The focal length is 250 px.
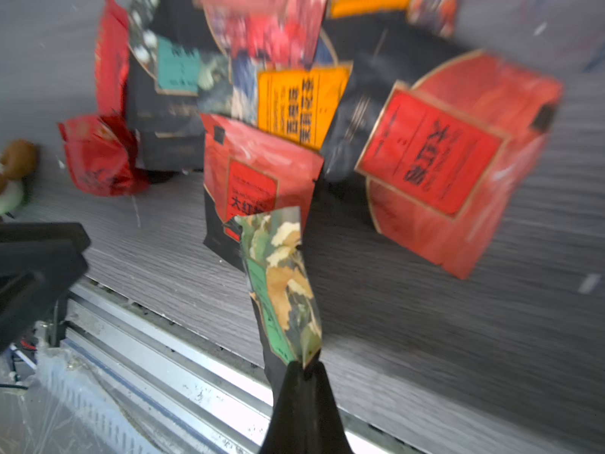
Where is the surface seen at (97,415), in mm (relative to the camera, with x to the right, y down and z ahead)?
(-203, 174, 260)

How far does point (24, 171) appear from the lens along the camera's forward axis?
30.3cm

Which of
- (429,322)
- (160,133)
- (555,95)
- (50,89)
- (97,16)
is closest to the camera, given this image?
(555,95)

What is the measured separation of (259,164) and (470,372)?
0.138 meters

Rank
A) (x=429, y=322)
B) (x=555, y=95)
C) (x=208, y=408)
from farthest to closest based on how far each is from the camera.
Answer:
(x=208, y=408), (x=429, y=322), (x=555, y=95)

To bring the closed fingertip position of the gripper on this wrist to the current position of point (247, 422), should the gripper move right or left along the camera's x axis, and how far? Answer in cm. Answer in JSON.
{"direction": "left", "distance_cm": 4.2}

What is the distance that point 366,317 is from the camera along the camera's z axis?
0.136m

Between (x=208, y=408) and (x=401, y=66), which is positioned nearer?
(x=401, y=66)

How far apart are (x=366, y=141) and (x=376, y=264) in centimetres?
5.9

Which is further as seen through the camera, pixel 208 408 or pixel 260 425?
pixel 208 408

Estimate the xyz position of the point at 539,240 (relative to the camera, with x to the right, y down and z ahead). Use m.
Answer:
(0.099, 0.005, 0.101)

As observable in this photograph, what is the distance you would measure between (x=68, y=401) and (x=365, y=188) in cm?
38.0

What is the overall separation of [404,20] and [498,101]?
0.048 metres

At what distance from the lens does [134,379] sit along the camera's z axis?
0.233 meters

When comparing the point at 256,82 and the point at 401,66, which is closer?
the point at 401,66

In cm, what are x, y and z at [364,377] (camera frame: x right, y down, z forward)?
(3.4, 7.7, 13.8)

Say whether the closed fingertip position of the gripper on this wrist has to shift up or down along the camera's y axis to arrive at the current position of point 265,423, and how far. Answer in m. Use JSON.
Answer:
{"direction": "down", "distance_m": 0.070}

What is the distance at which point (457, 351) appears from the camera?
0.383 feet

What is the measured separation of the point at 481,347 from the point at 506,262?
0.038 m

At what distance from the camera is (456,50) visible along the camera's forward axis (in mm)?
94

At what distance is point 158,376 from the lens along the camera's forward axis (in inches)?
8.50

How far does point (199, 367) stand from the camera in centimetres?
20.0

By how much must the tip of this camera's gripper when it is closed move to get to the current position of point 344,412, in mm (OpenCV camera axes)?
(20, 48, 50)

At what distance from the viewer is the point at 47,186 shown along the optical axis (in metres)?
0.292

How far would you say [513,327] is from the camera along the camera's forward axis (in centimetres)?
10.7

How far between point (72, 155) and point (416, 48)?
239mm

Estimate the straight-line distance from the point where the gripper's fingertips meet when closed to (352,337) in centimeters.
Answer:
5.1
